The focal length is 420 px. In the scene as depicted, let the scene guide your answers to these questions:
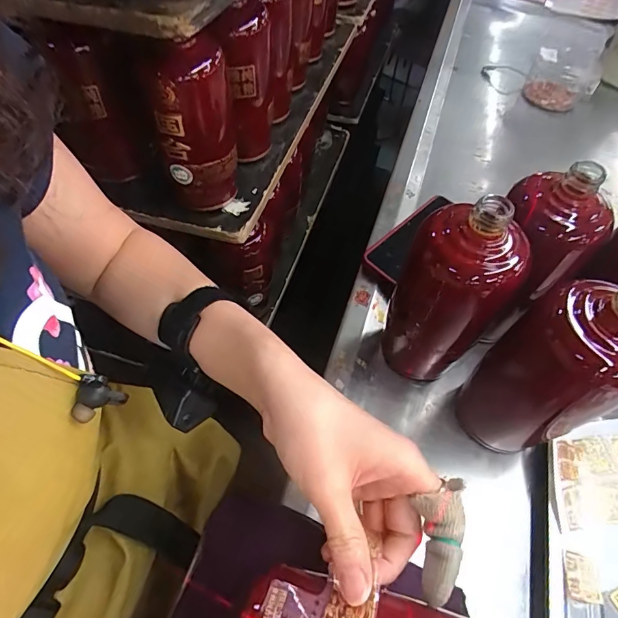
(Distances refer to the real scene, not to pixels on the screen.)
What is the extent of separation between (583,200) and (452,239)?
0.360 ft

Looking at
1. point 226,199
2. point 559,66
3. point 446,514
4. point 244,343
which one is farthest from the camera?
point 559,66

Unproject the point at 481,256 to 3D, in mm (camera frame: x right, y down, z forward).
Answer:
(117, -36, 288)

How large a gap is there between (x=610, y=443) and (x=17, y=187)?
48.7 centimetres

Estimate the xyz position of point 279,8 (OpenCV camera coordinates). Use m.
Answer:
(-0.035, -0.353, 0.494)

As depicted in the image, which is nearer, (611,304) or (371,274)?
(611,304)

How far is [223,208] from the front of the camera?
48.9cm

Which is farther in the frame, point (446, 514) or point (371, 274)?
point (371, 274)

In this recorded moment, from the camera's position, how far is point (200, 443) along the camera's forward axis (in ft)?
1.502

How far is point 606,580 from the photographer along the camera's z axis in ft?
1.069

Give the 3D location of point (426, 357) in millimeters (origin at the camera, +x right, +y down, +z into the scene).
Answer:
(108, 45, 389)

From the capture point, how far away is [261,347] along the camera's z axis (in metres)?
0.267

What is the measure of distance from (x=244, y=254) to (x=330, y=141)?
49.8 cm

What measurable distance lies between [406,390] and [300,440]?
7.94 inches

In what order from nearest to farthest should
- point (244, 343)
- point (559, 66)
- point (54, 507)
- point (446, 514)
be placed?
point (54, 507) → point (446, 514) → point (244, 343) → point (559, 66)

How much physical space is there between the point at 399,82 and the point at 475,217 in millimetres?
1959

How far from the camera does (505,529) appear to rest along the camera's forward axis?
1.374 feet

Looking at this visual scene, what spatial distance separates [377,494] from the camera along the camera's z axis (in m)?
0.261

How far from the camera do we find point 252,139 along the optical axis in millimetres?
552

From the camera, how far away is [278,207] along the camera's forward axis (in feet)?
2.111

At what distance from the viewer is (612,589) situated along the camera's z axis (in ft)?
1.062

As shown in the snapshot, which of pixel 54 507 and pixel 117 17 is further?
pixel 117 17

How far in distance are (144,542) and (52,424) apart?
190 mm
